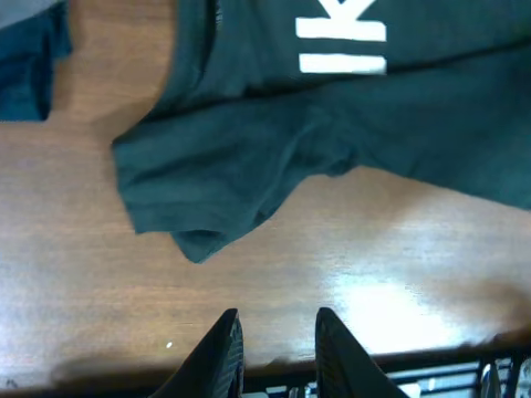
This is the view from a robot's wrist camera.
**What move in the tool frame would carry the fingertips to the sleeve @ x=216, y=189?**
2.0 inches left, 1.7 inches down, 7.2 inches forward

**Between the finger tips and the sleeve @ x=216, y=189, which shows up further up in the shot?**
the sleeve @ x=216, y=189

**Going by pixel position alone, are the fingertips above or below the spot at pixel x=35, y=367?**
above

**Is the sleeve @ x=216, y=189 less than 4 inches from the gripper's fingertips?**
no

